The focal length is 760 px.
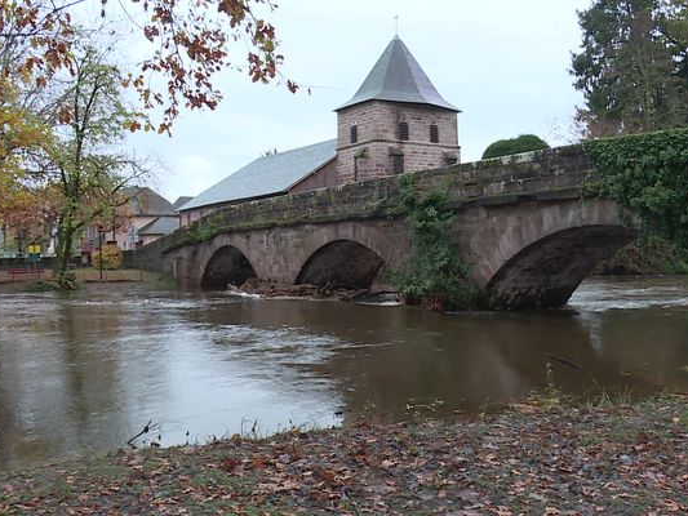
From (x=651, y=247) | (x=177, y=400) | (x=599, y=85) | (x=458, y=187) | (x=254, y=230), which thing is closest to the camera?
(x=177, y=400)

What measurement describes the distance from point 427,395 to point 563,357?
9.61 ft

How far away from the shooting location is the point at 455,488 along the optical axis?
162 inches

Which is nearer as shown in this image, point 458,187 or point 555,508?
point 555,508

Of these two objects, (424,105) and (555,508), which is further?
(424,105)

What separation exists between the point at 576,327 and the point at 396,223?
5585 mm

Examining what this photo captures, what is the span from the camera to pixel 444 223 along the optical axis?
1612 cm

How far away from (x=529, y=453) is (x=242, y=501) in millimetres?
1930

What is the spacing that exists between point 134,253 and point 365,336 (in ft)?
100

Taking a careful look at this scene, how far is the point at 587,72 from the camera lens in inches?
1526

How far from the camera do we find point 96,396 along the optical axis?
8.19 meters

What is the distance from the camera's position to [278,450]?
16.4 ft

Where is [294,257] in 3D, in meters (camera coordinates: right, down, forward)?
(-1.47, -0.02, 22.84)

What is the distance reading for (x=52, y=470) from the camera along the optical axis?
481 cm

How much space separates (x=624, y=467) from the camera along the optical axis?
443 centimetres

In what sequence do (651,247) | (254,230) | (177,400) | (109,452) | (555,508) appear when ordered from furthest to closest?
(254,230), (651,247), (177,400), (109,452), (555,508)

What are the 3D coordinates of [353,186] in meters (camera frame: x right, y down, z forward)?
(0.23, -1.84, 19.61)

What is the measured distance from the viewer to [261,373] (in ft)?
31.2

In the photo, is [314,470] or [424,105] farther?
[424,105]

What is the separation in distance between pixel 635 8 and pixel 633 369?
102ft

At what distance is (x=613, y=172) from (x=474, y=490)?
972 centimetres

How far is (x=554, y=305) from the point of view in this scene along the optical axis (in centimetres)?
1749

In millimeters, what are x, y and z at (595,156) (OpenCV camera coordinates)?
(4271, -1720, 12905)
